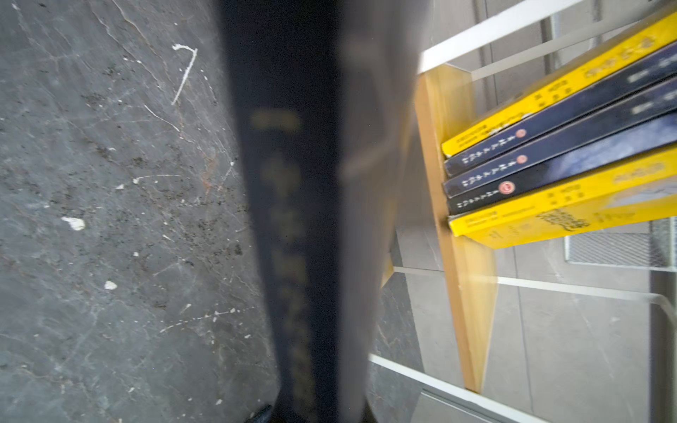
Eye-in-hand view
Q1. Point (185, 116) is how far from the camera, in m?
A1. 0.245

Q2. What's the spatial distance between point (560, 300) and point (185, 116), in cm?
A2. 66.8

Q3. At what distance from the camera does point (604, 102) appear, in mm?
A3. 131

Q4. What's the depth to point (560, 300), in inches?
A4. 17.5

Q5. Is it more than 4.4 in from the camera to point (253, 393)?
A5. yes

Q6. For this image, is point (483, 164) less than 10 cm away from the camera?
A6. no

